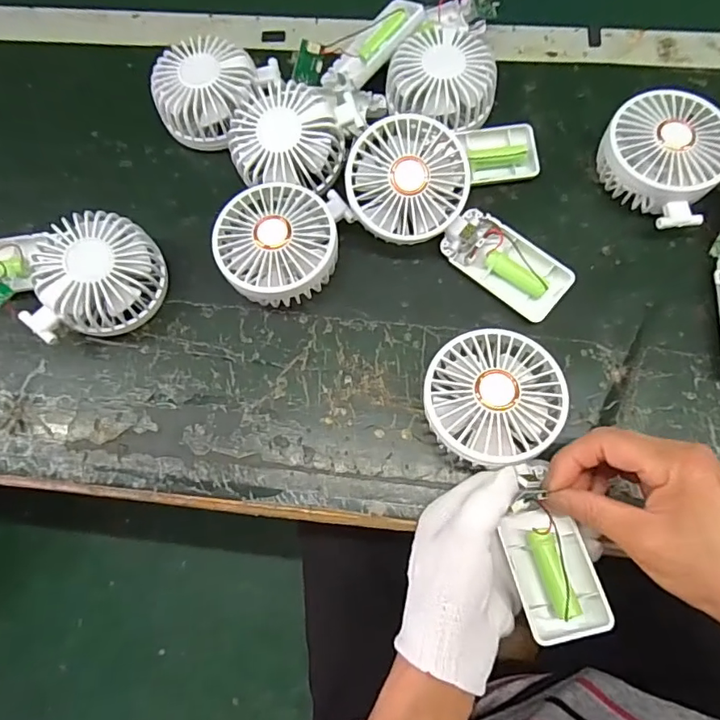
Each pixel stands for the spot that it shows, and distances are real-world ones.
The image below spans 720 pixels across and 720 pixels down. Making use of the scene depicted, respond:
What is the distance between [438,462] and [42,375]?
0.304 meters

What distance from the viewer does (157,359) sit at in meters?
0.385

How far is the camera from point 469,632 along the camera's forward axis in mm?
266

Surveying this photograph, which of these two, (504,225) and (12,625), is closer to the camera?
(504,225)

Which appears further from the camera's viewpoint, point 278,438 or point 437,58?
point 437,58

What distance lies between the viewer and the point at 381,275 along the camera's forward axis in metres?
0.397

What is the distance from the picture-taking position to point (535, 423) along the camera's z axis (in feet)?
1.019

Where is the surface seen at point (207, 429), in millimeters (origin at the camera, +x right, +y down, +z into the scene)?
(-110, 50, 367)

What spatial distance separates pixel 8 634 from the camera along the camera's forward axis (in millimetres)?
1075

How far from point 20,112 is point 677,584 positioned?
61.9 cm

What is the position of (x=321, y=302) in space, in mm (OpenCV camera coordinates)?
(-29, -44, 391)

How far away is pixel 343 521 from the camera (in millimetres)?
346

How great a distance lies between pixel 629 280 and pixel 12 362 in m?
0.475

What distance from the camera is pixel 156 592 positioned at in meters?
1.071

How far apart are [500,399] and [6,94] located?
52.5 cm

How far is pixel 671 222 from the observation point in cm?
37.4

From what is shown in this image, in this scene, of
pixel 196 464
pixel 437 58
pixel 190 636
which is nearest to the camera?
pixel 196 464

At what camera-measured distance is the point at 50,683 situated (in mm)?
1062

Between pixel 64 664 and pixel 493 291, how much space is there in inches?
46.50

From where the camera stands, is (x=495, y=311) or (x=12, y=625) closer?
(x=495, y=311)

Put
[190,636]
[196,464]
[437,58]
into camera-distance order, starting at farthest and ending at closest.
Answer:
[190,636]
[437,58]
[196,464]

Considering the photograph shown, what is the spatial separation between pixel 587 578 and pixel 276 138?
35.8cm

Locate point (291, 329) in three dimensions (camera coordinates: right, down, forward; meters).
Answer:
(-0.052, -0.023, 0.387)
